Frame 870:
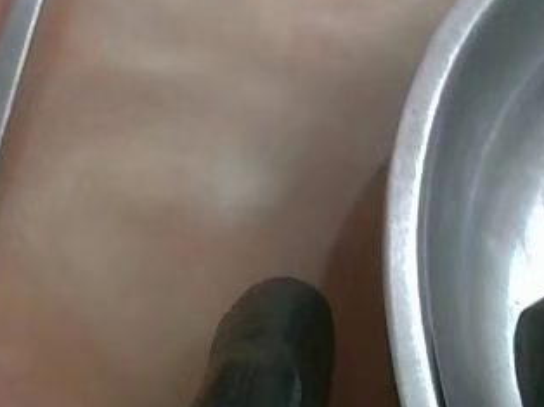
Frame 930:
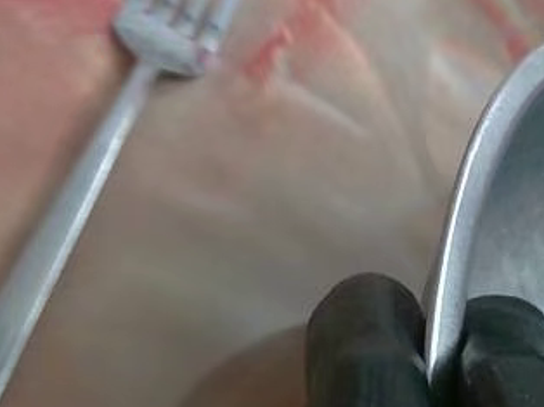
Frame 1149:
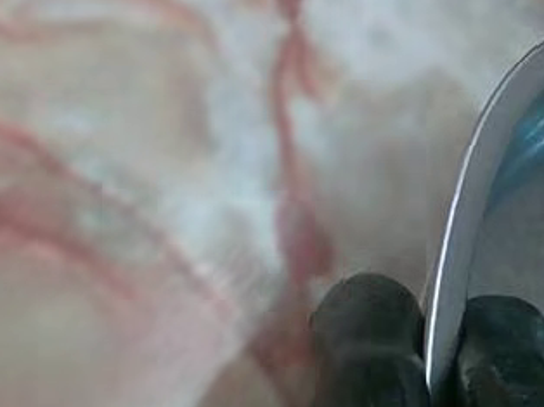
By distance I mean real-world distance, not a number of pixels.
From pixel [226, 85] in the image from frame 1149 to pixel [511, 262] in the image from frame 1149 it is 82 mm.
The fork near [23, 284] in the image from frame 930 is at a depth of 126 mm.
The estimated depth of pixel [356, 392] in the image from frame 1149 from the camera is 68 mm.
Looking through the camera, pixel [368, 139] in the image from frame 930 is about 202 mm away.
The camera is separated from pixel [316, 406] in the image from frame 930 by 70 mm.
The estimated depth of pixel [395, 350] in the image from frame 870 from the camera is 85 mm.
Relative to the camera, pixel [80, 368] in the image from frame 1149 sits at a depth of 127 mm.
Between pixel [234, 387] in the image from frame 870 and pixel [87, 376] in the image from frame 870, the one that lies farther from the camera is pixel [87, 376] in the image from frame 870.
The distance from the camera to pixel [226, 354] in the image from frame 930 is 139 mm.
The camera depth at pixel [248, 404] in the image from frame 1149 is 135 mm.
